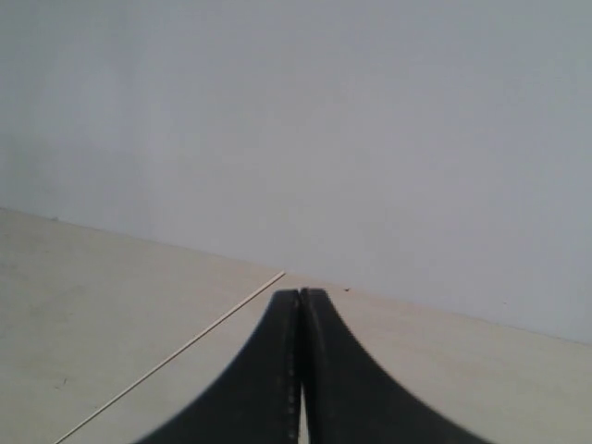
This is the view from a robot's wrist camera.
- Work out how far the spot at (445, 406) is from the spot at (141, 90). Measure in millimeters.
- 608 mm
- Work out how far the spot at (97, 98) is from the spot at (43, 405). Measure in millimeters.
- 513 mm
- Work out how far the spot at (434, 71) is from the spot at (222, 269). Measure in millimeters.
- 435 mm
